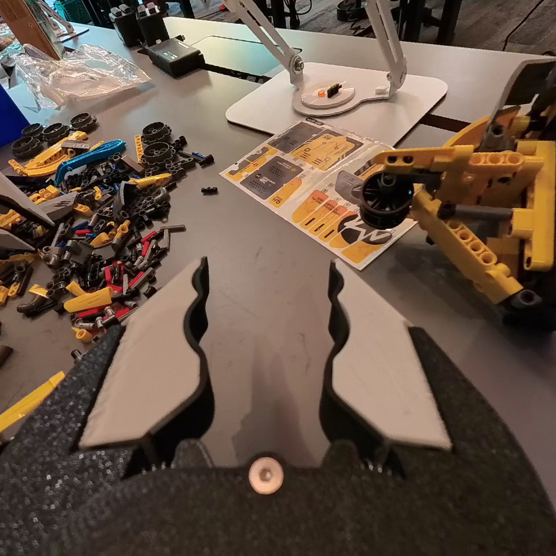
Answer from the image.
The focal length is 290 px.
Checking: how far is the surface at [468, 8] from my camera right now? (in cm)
235.4 cm

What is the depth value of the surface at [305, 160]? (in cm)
29.8 cm

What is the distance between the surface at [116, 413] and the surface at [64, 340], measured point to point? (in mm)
199 mm

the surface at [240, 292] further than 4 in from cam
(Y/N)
Y

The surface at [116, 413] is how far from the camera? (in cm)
6.4 cm

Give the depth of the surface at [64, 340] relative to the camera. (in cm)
21.8 cm

